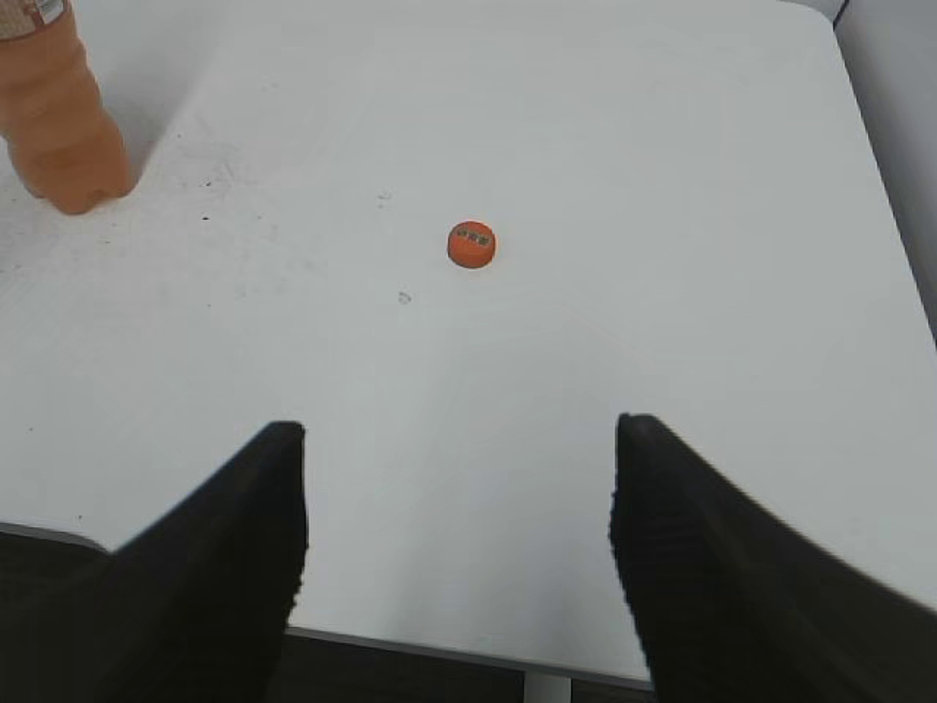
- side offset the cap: right 0.010 m
